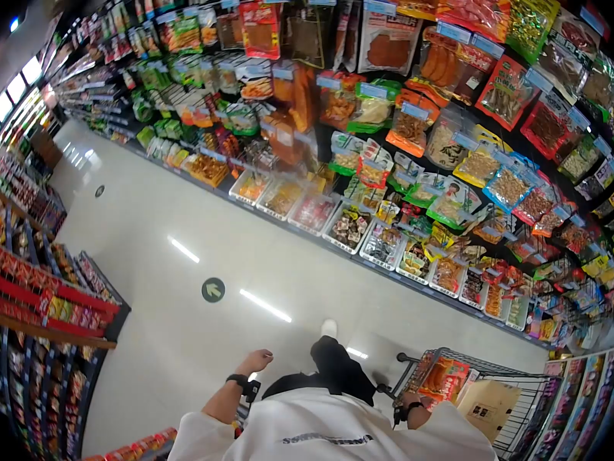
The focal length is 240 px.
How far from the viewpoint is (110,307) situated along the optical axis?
1.21m

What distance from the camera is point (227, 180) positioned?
172.4 cm

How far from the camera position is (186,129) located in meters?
1.54

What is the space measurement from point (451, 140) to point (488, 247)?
731 mm

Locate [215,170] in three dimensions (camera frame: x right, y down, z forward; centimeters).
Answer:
(-69.9, -45.6, 166.4)

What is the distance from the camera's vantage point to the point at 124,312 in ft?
4.42

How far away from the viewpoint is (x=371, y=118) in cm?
79.7

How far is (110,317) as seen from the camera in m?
1.23

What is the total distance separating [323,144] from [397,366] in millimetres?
1385

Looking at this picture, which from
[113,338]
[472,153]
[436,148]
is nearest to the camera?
[472,153]

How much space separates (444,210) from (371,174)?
0.42m

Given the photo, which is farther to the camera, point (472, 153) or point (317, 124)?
point (317, 124)

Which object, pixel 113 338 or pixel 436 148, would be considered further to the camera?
pixel 113 338

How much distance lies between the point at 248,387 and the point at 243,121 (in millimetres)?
1255

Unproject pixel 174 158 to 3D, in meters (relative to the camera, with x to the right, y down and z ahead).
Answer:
(-1.184, -0.639, 1.796)

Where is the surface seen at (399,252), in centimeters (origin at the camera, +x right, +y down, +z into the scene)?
(59.7, 14.3, 144.1)

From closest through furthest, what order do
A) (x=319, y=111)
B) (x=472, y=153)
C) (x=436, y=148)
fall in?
(x=472, y=153) → (x=436, y=148) → (x=319, y=111)

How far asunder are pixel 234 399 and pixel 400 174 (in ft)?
3.04

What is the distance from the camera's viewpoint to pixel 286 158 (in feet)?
4.21

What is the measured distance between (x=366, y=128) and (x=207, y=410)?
1.03 metres

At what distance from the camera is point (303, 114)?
91.1 centimetres

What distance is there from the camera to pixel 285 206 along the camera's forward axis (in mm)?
1617
